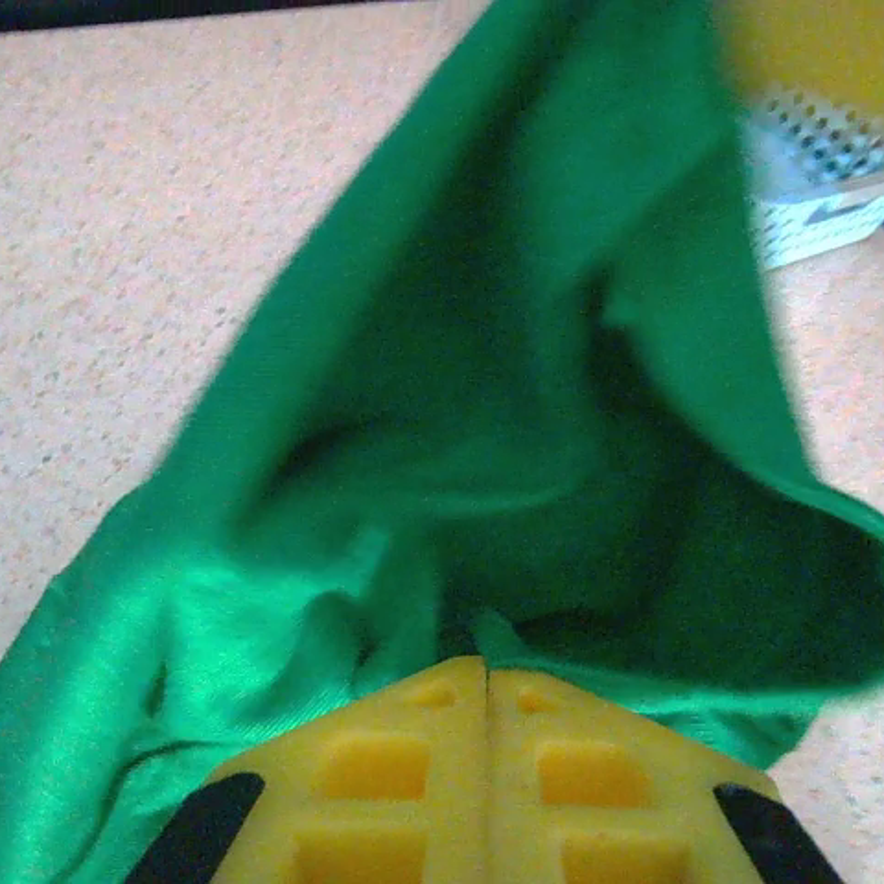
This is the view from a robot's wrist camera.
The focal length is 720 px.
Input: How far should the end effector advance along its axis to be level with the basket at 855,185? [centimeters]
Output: 38.2 cm
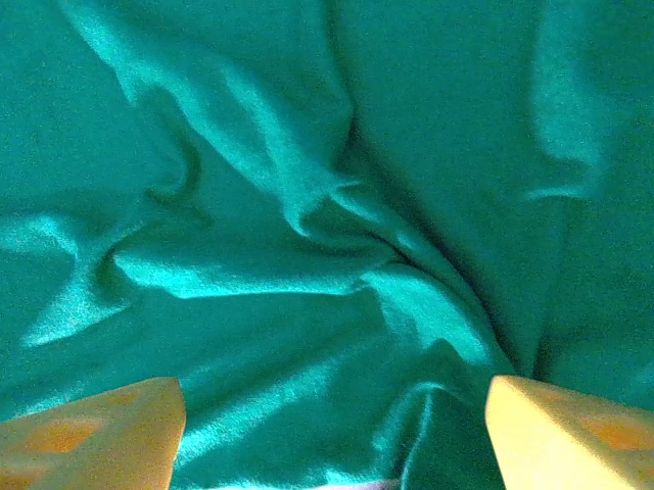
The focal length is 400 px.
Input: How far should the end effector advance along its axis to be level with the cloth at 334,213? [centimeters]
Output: 6.6 cm
